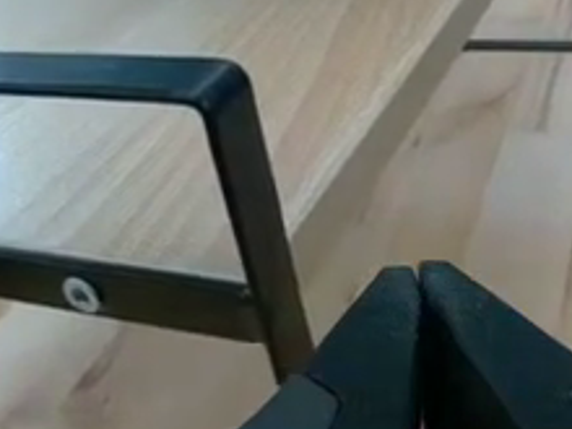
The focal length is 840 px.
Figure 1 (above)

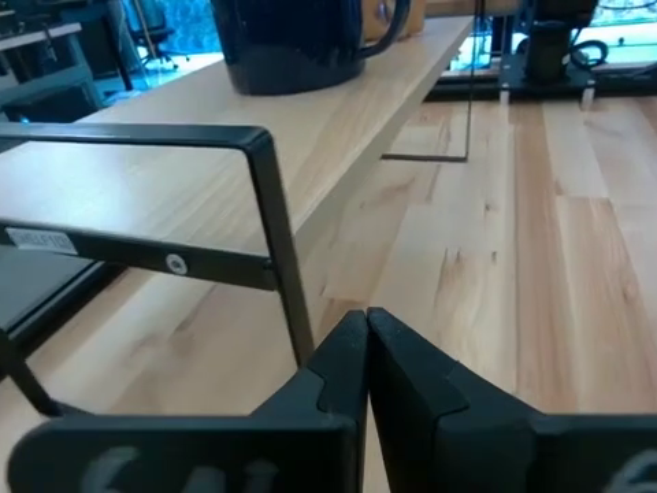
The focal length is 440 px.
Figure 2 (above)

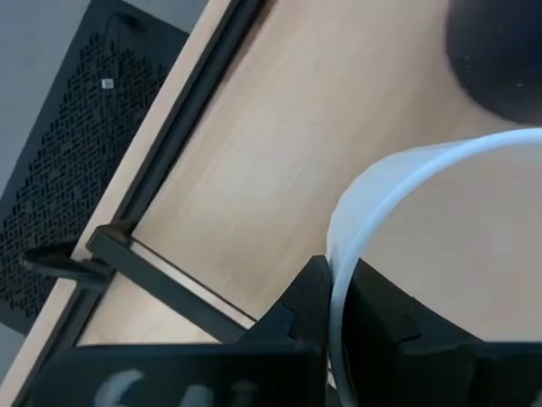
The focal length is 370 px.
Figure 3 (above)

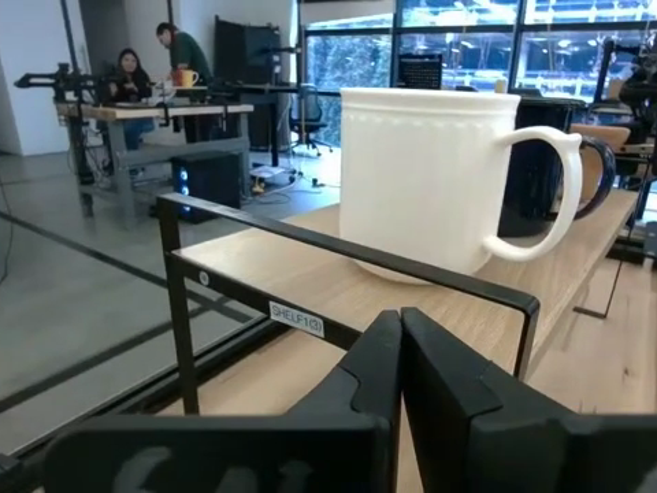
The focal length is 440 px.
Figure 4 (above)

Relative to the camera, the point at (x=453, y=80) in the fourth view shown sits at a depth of 406 cm.
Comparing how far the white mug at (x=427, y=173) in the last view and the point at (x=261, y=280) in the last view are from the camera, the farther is the point at (x=261, y=280) in the last view.
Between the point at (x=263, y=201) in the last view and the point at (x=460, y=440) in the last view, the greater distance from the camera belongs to the point at (x=263, y=201) in the last view.
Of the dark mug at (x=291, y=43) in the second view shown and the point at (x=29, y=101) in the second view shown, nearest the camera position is the dark mug at (x=291, y=43) in the second view shown.
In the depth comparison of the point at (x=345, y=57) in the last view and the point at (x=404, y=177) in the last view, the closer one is the point at (x=404, y=177) in the last view.
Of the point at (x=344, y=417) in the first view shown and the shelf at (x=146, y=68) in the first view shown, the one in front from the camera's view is the point at (x=344, y=417) in the first view shown.
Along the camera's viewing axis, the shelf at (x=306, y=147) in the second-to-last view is 18 cm out.
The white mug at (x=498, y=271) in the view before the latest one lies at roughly 13 cm from the camera.
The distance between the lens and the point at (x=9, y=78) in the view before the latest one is 117 cm.
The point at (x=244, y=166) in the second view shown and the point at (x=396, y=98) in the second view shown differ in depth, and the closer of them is the point at (x=244, y=166) in the second view shown.
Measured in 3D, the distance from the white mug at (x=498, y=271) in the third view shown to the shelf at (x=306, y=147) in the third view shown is 10 cm.
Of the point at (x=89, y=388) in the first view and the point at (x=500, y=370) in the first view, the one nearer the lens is the point at (x=500, y=370) in the first view.
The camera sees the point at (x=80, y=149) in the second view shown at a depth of 21 cm.
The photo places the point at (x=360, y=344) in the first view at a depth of 8 cm.
